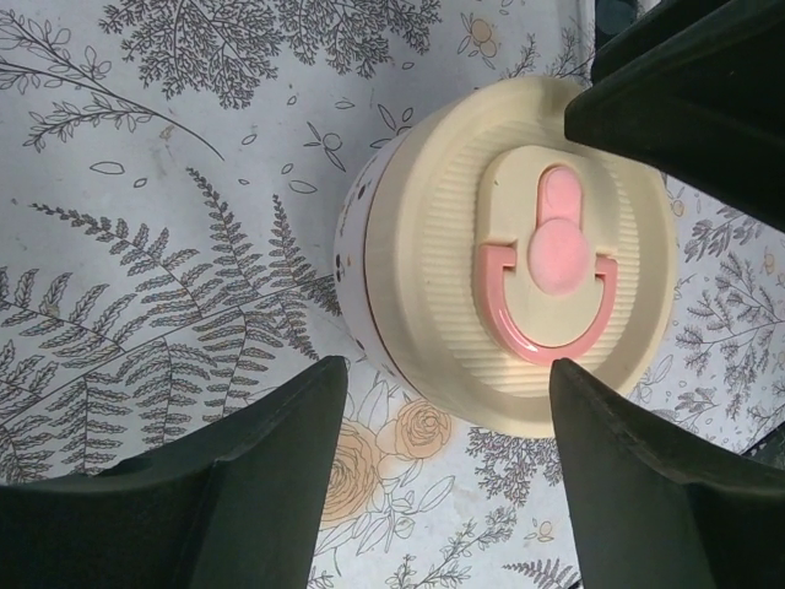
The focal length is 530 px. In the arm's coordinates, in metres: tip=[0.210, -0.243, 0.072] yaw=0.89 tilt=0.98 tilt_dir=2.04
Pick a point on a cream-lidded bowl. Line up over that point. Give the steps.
Cream-lidded bowl: pixel (505, 254)
Going straight down, the gripper lands at: (445, 366)
Error right in the picture ≈ 0.020 m
Error up in the picture ≈ 0.033 m
Picture right, in the arm's axes = (cos(yaw), sin(yaw)) = (cos(0.89), sin(0.89)) = (0.629, 0.777)
Picture up, in the arm's axes = (-sin(yaw), cos(yaw)) = (-0.777, 0.629)
Move = error right * picture right + error up * picture up = 0.020 * (0.629, 0.777) + 0.033 * (-0.777, 0.629) = (-0.013, 0.036) m
New position = tip + move = (0.210, -0.243) + (-0.013, 0.036) = (0.197, -0.207) m
Length of the move = sqrt((-0.013)^2 + 0.036^2) = 0.038 m
Lined up already (within 0.02 m)? 0.038 >= 0.02, so no
